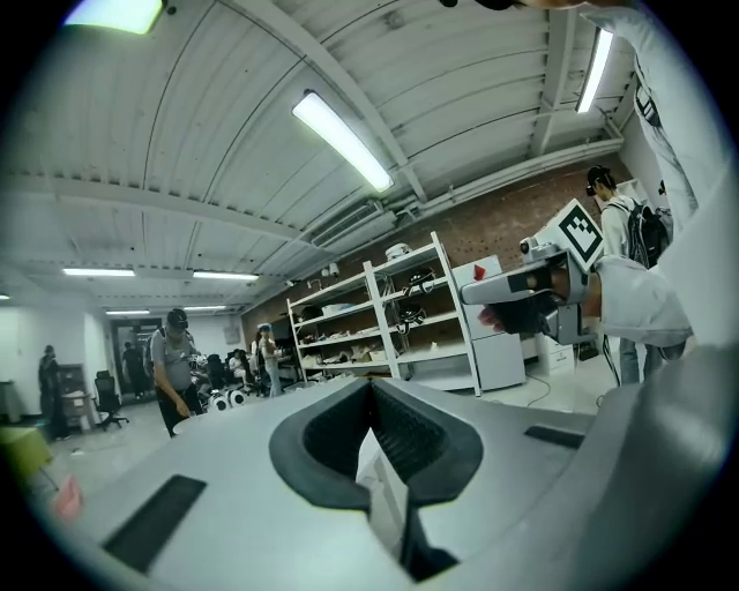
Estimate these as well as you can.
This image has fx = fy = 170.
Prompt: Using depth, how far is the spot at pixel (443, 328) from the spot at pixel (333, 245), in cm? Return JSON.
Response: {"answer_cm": 236.0}

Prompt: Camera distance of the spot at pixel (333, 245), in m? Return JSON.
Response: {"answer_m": 3.079}

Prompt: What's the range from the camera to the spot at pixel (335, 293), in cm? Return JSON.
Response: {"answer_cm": 340.5}

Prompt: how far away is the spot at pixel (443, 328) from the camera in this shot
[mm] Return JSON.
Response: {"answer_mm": 2648}

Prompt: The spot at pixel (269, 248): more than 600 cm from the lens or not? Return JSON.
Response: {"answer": false}

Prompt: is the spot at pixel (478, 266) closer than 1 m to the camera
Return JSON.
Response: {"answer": false}

